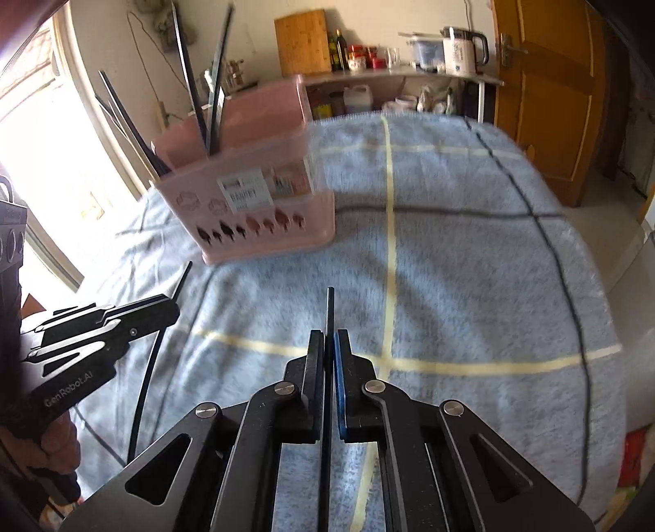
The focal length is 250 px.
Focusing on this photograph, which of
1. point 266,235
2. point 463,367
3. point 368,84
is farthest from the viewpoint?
point 368,84

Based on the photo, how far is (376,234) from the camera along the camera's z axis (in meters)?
0.222

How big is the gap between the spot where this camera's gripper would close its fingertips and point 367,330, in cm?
4.8

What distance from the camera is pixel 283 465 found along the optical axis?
12.2 centimetres

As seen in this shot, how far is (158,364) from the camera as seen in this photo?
0.602 ft

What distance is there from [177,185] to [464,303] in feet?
0.801

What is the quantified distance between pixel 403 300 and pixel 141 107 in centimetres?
165.5

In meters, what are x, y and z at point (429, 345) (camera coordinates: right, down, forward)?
(0.068, 0.046, 0.151)

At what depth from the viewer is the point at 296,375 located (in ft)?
0.292

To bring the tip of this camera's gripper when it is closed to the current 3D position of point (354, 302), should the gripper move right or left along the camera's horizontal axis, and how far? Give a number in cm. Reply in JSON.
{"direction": "right", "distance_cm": 2.0}

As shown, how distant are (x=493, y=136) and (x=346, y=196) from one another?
31.3 cm

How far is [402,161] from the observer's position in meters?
0.296

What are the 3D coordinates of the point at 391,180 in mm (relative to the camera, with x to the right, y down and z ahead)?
(77, -110, 271)

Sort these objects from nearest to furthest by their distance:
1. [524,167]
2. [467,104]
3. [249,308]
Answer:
[249,308], [524,167], [467,104]

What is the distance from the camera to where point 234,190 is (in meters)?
0.184

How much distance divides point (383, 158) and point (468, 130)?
197 millimetres

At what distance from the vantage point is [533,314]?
5.50 inches

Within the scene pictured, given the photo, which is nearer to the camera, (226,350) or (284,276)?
(226,350)

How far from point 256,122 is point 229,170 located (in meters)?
0.052

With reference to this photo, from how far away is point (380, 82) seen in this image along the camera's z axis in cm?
110.8

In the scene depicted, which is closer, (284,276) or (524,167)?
(284,276)

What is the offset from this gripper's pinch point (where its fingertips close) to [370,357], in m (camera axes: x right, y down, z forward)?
(0.028, 0.017, 0.027)

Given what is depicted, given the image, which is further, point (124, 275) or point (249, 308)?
point (124, 275)

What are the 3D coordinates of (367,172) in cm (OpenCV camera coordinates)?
(5.2, -12.6, 29.2)

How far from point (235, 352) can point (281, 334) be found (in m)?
0.040

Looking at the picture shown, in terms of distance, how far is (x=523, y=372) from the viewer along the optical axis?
120 millimetres

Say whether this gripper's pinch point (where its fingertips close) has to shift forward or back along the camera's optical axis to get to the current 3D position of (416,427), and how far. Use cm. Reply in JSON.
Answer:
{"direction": "back", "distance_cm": 7.2}
